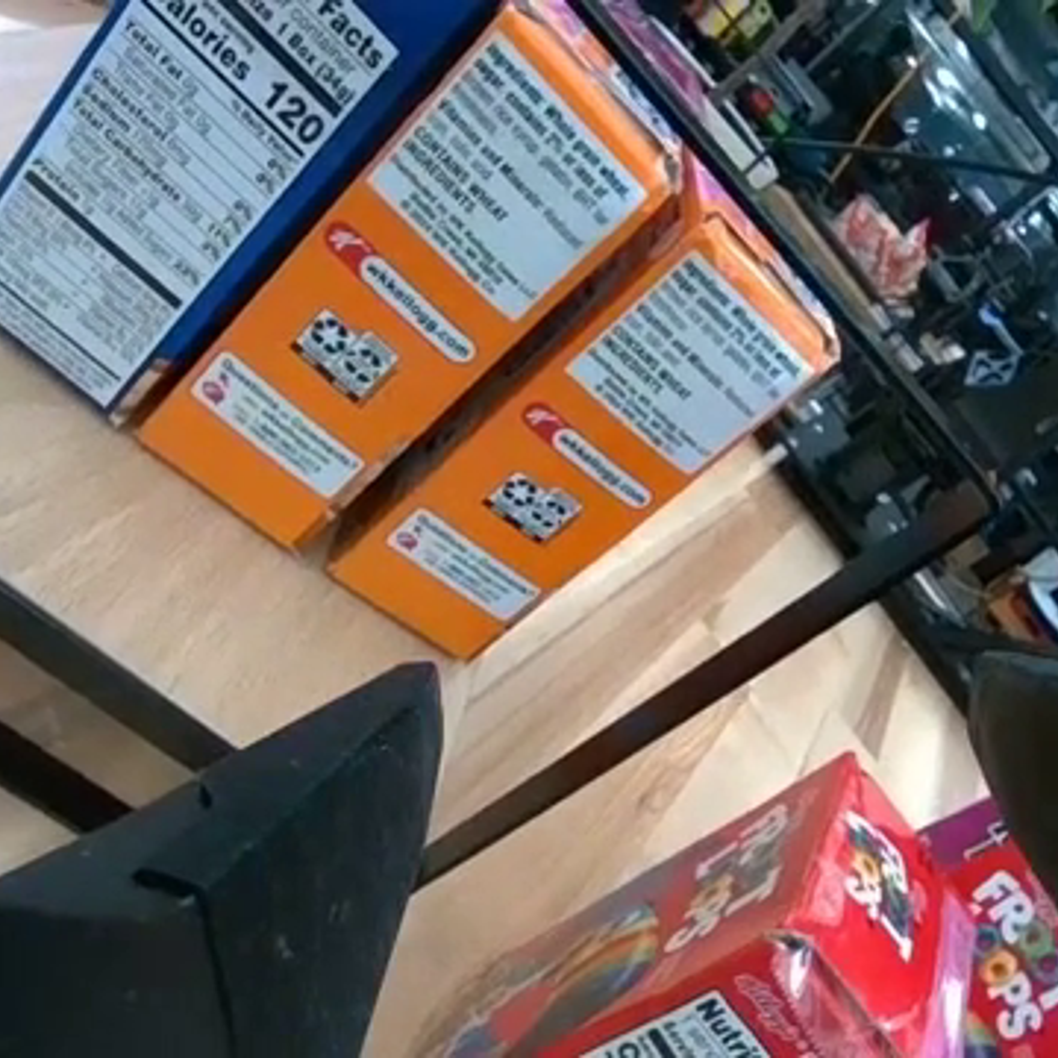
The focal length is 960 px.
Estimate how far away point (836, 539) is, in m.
0.751
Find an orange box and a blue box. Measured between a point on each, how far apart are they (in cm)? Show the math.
Orange box: pixel (521, 177), depth ≈ 16.0 cm
Blue box: pixel (233, 101), depth ≈ 15.7 cm
Difference in the image plane ≈ 4.9 cm
Depth difference = 16.0 − 15.7 = 0.3 cm
Straight-line distance = √(difference in the image plane² + depth difference²) = √(4.9² + 0.3²) = 4.9 cm
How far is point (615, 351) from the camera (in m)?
0.179
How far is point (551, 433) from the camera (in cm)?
19.1
